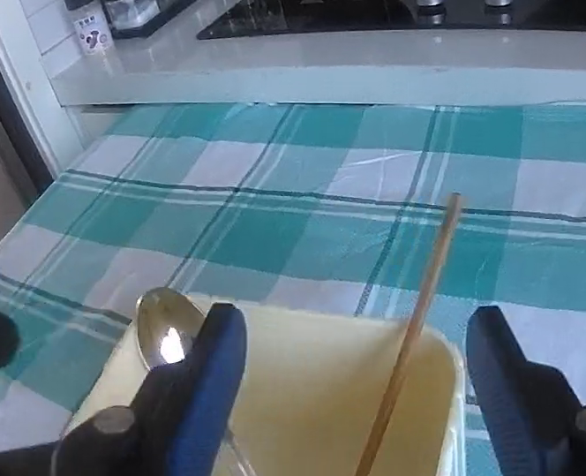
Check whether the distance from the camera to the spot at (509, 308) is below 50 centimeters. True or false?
true
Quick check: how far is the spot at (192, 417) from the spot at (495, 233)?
37.1 centimeters
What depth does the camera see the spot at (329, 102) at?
61.2 centimeters
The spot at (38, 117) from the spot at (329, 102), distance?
49.0 centimeters
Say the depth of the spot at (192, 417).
8.9 centimeters
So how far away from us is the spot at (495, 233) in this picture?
41.3 centimeters
